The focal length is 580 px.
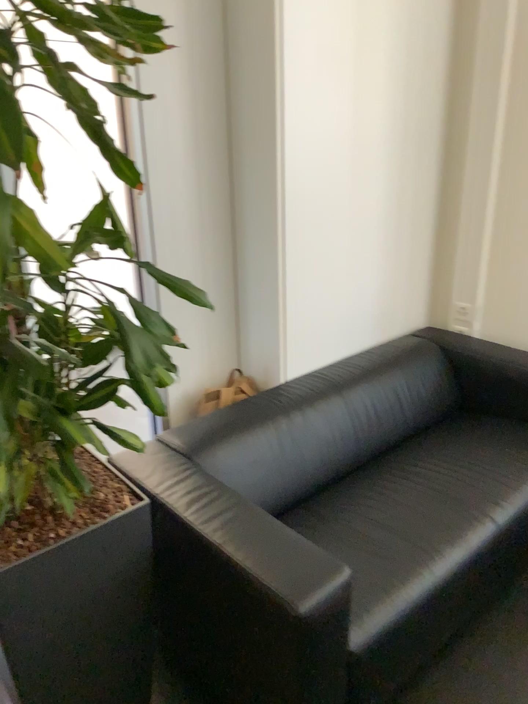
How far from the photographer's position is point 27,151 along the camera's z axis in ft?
2.75

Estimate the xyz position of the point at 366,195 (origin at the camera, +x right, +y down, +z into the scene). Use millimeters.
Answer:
(435, -630, 2467)

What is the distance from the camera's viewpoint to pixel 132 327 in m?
1.23

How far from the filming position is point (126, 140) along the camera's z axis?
193 cm

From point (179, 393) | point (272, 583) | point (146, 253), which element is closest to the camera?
point (272, 583)

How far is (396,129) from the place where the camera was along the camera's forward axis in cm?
251

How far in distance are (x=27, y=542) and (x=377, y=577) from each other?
0.92 m

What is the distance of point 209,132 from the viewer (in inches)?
84.1

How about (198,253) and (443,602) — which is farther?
(198,253)

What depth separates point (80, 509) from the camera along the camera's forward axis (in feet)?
4.56

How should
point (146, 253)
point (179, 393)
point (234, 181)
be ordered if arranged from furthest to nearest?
point (179, 393)
point (234, 181)
point (146, 253)

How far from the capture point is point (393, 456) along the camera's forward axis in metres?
2.23

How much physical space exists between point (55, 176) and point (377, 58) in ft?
7.64

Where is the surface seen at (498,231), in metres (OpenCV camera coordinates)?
(1.02, -0.49, 2.53)

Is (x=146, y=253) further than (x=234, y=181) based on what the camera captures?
No

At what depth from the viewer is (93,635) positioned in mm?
1462

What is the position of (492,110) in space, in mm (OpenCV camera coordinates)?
(957, -978, 2434)

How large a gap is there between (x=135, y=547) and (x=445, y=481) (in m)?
1.10

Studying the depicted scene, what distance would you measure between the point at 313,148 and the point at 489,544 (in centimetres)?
153

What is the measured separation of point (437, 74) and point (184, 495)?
7.11 feet

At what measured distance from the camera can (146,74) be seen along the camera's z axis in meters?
1.90

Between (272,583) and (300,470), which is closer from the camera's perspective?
(272,583)

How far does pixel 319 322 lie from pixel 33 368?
4.79 feet
